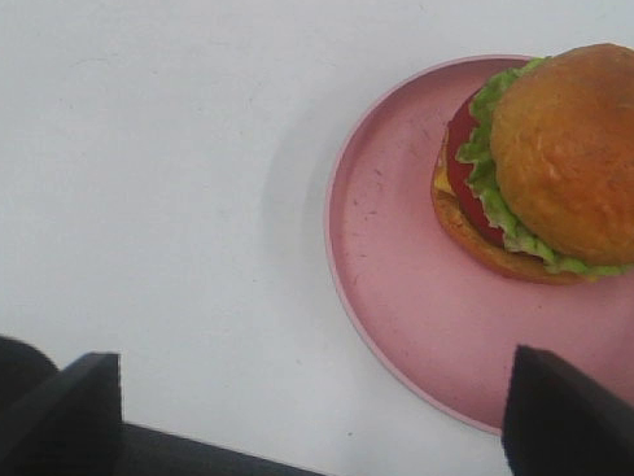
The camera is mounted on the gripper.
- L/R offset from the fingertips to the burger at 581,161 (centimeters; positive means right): 11.3
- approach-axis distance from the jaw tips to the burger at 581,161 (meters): 0.157
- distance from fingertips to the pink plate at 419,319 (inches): 8.9
